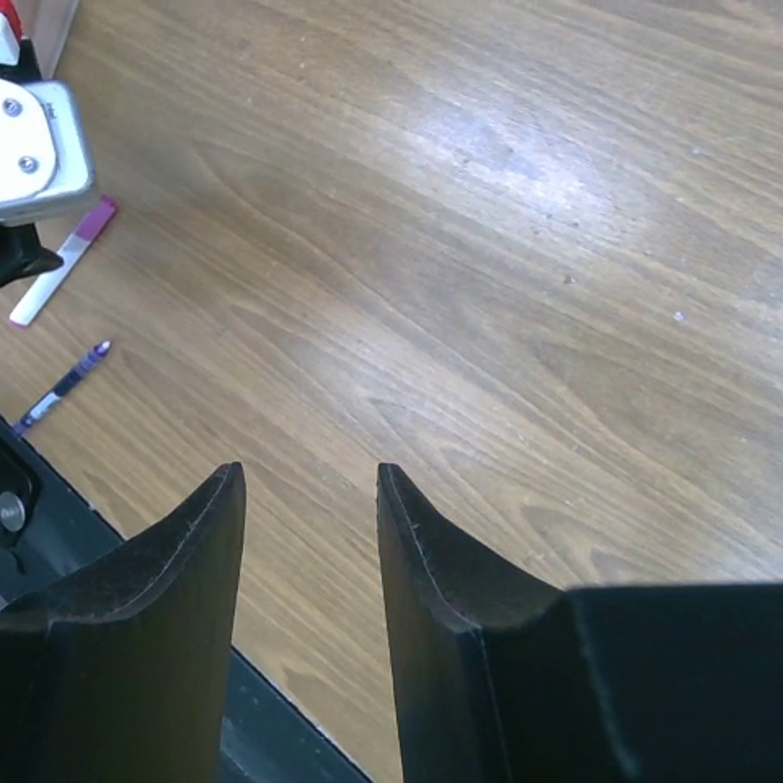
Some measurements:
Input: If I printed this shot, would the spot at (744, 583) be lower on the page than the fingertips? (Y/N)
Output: Y
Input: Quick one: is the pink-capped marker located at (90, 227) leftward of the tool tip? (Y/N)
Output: Y
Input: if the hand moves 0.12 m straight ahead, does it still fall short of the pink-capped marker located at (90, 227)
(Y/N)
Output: Y
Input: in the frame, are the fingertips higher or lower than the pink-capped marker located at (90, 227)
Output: lower
